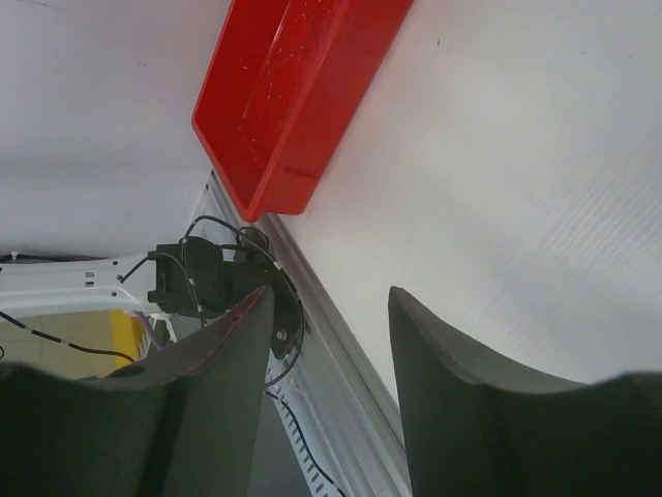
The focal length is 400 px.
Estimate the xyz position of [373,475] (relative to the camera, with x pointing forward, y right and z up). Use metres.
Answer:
(0.373, 0.039, -0.206)

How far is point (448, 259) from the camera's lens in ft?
1.109

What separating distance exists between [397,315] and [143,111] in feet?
2.096

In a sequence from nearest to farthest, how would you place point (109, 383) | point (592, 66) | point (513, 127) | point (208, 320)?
point (109, 383), point (592, 66), point (513, 127), point (208, 320)

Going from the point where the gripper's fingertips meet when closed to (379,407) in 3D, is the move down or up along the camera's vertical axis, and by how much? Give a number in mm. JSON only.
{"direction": "down", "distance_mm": 127}

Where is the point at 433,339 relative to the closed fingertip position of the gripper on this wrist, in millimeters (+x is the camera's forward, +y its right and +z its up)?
(-55, 25, -2)

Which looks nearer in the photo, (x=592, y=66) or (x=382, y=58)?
(x=592, y=66)

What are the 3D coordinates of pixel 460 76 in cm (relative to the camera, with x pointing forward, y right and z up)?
(34.8, 11.2, 15.4)

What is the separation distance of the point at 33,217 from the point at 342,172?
543mm

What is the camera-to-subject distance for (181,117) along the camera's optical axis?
659mm

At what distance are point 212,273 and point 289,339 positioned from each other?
11.8 cm

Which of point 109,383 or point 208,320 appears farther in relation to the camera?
point 208,320

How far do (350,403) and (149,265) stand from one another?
26.1 centimetres

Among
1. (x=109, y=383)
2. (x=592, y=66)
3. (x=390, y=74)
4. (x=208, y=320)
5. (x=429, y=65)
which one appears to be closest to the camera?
(x=109, y=383)

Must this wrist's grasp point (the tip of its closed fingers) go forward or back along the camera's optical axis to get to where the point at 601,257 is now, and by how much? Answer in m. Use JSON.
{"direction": "forward", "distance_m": 0.102}

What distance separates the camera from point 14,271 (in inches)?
16.11

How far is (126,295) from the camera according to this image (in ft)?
1.400

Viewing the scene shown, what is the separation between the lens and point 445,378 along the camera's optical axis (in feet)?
0.246

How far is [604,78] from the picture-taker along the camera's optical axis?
10.32 inches

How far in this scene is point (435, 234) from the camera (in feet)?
1.151

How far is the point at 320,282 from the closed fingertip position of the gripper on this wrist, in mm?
321

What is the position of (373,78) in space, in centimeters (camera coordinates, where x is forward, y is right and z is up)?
(43.2, 4.5, 18.9)

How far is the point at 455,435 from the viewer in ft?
0.225

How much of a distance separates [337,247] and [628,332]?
0.913 ft

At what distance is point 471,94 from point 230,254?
0.425 m

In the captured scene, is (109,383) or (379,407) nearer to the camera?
(109,383)

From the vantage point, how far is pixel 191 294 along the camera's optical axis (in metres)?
0.437
